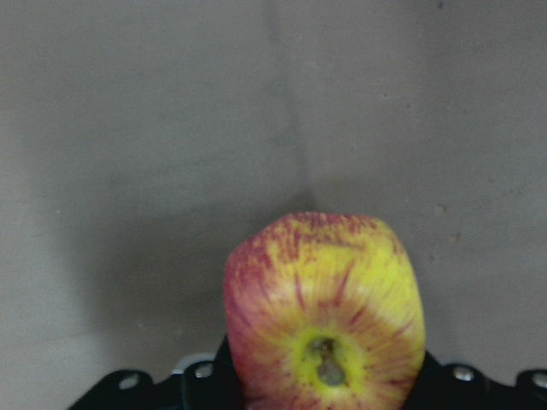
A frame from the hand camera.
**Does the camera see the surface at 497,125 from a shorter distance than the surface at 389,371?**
no

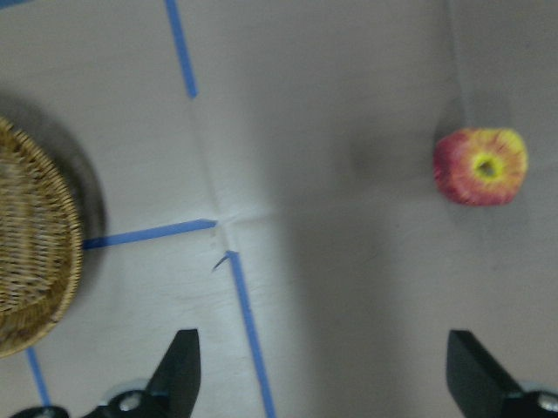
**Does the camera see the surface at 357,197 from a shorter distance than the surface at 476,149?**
no

